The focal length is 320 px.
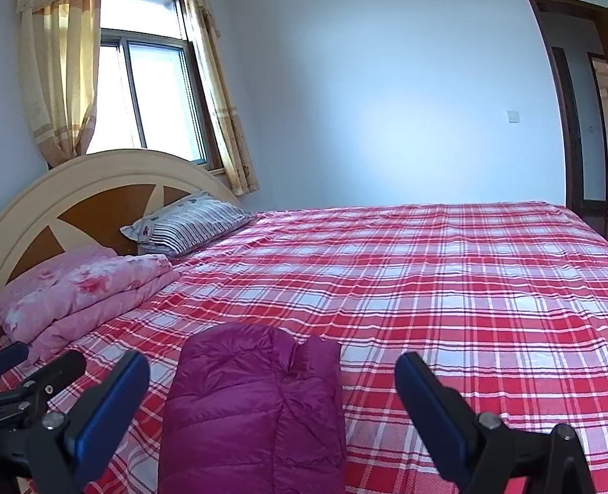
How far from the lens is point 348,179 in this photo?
2.47 metres

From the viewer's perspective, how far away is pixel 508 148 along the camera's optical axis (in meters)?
1.86

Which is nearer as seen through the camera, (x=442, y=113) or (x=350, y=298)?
(x=350, y=298)

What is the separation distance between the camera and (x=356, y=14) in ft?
6.38

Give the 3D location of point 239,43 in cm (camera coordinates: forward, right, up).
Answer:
(238.3, -52.7, 186.7)

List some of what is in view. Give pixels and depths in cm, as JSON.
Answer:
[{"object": "jacket", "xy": [258, 426], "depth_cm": 27.5}]

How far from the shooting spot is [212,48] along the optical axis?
1671 millimetres

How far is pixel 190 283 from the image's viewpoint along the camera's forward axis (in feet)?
2.87

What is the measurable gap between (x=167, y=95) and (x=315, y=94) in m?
1.17

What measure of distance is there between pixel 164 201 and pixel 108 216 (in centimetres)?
33.2

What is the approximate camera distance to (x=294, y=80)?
7.699ft

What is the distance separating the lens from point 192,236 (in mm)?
1150

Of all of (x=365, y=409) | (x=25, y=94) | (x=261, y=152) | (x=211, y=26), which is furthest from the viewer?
(x=261, y=152)

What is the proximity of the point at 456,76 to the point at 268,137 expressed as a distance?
1.65m

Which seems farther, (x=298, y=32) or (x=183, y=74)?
(x=298, y=32)

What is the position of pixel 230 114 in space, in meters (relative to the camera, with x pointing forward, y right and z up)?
(1.780, -0.432, 0.823)

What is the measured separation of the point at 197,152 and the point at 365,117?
126.9 centimetres

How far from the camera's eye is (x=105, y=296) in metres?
0.68
